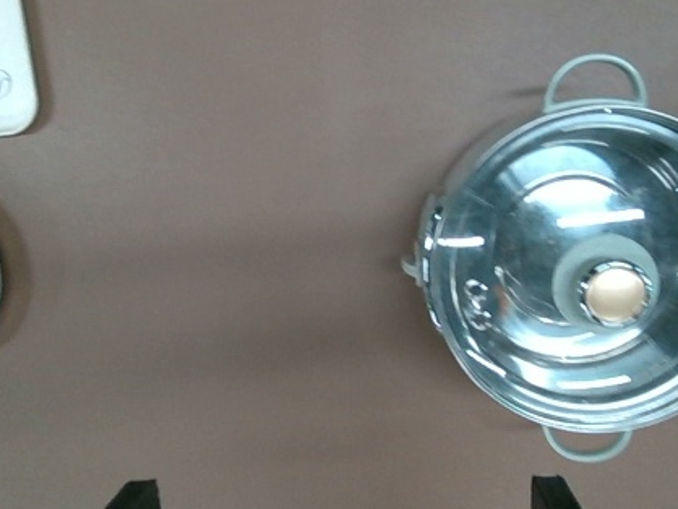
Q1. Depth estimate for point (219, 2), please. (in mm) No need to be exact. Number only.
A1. 581

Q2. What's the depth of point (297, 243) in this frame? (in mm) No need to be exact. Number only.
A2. 608

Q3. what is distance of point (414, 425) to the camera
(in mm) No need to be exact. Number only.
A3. 619

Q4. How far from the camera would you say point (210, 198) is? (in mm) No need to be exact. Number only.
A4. 615

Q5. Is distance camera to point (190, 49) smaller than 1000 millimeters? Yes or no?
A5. yes

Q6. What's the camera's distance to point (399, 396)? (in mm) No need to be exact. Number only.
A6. 617

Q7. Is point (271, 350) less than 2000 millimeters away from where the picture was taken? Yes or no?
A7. yes

